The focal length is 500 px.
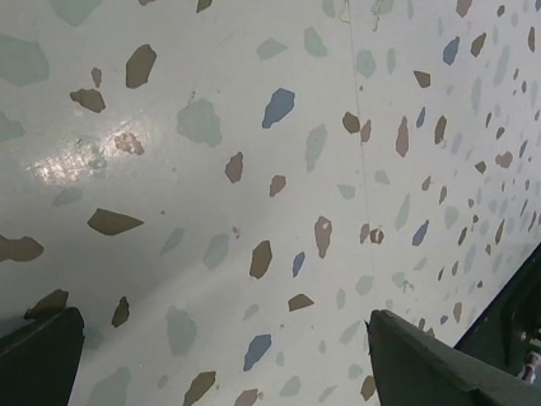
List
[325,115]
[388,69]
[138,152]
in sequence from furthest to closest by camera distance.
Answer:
[388,69] → [325,115] → [138,152]

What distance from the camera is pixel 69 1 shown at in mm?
130

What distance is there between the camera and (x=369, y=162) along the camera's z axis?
24.3cm

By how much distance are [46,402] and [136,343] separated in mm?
51

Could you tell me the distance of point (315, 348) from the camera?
244 millimetres

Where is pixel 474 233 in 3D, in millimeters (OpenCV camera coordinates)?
(144, 22, 356)

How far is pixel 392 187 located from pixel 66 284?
17.6 centimetres

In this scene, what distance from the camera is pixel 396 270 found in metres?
0.286

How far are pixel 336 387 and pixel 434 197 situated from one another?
0.410ft

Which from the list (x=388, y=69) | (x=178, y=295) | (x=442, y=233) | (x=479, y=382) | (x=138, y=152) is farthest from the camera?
(x=442, y=233)

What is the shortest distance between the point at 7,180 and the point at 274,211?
0.104 metres

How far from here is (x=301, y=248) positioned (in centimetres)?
21.9

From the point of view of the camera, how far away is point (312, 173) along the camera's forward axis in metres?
0.214

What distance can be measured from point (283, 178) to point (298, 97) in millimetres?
32

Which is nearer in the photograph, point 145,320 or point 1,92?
point 1,92

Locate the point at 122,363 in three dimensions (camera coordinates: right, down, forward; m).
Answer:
(-0.050, 0.055, 0.164)

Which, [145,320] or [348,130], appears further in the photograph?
[348,130]

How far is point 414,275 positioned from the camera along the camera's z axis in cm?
30.3

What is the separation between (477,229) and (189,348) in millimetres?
252

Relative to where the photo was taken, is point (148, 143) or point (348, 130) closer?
point (148, 143)

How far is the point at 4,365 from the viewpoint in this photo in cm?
9.5

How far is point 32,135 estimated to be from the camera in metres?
0.129

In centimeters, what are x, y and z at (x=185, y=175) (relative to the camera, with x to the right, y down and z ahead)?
(-2.9, -0.9, 16.7)
